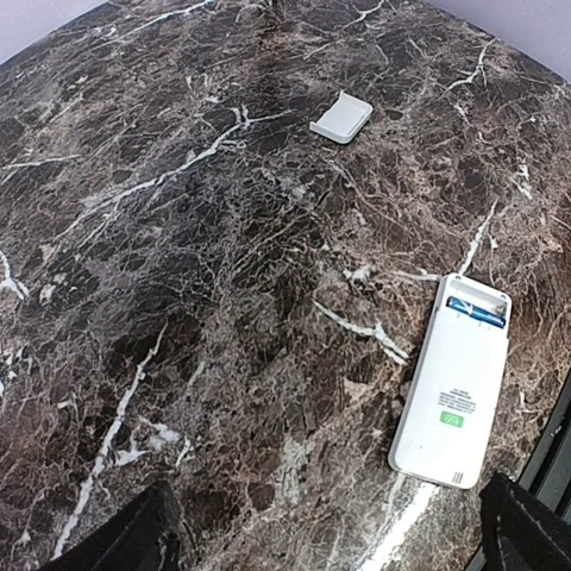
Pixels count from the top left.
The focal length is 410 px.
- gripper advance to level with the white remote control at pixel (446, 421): 4.3 in
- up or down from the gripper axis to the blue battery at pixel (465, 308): down
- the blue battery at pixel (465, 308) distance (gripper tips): 7.6 in
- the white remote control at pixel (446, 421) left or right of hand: right
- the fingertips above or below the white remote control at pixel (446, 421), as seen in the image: below
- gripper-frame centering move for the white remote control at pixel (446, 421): 2.7 in right, 2.9 in down
